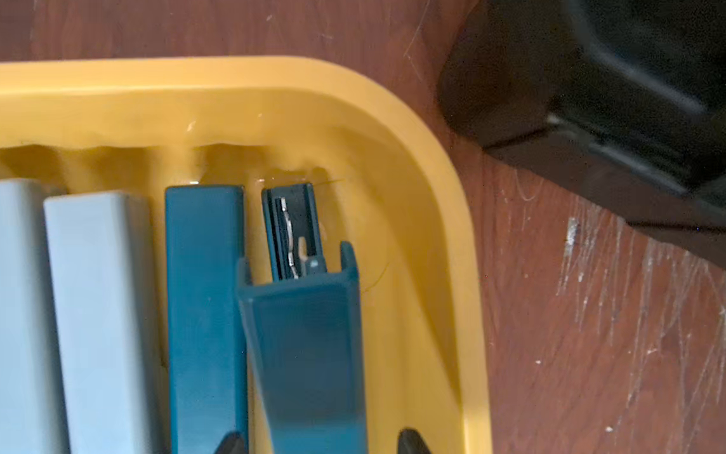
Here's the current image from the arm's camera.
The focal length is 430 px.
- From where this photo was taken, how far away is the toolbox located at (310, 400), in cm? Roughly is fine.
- It's about 12cm away.
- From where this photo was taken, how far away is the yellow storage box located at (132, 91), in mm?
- That's 107mm.
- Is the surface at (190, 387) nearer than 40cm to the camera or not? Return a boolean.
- True
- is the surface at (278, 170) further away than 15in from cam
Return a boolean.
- False
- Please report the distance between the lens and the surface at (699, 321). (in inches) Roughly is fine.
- It's about 8in away.
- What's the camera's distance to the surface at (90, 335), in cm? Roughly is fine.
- The camera is 14cm from the surface at (90, 335).
